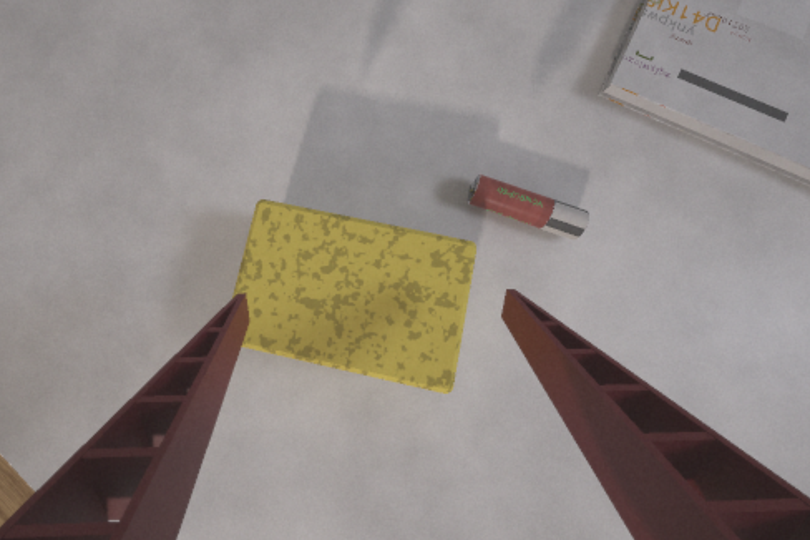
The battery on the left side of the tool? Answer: No
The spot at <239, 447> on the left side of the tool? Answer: Yes
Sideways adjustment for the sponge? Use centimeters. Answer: 0.6 cm left
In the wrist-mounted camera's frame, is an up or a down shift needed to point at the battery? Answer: Up
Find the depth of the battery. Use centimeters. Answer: 16.2 cm
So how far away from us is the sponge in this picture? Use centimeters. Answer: 13.8 cm
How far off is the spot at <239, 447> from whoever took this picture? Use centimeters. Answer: 16.6 cm
